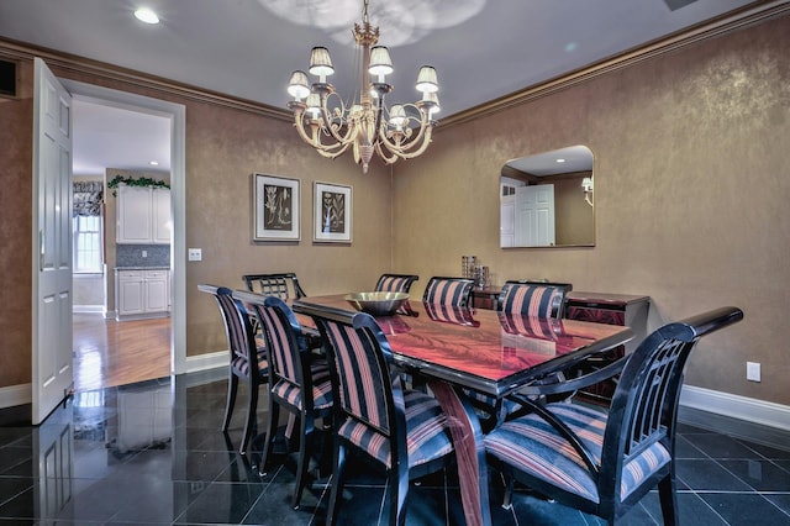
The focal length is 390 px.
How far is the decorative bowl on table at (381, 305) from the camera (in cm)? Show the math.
Endpoints: (346, 298), (408, 298)
Real span: about 38.4 cm
Span in pixels = 408 - 346 = 62 px
Distance from the camera = focal length * real span / span in pixels = 390 * 38.4 / 62 = 241.5 cm
